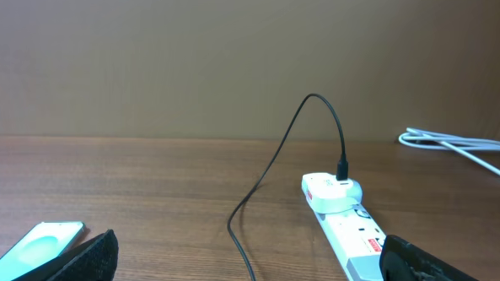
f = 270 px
the phone L-R distance from jaws (inches; use signs: + is right) = -10
jaw tips to the phone forward along the gripper's pointing direction (inches) = 8
